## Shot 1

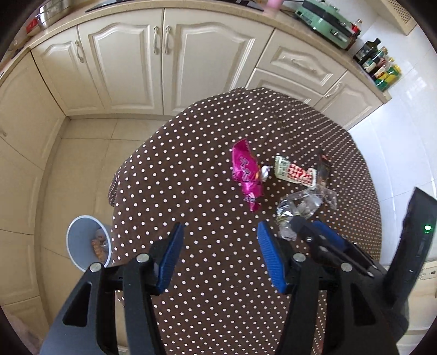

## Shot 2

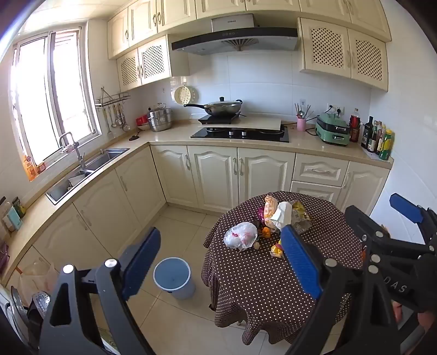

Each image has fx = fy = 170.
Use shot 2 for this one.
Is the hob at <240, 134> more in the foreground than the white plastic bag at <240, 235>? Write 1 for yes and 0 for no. 0
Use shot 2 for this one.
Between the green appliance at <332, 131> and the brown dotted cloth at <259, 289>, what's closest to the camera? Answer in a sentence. The brown dotted cloth sits closer.
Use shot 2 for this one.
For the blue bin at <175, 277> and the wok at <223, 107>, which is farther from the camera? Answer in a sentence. The wok is the farther one.
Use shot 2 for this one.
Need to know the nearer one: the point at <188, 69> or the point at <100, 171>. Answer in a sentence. The point at <100, 171> is closer to the camera.
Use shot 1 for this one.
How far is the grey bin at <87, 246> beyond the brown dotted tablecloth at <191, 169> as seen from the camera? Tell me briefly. Close to 39.0 centimeters.
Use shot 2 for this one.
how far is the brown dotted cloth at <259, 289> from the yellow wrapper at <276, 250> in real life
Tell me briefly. ~13.8 centimeters
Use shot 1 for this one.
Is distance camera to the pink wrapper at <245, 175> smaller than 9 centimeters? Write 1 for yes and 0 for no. 0
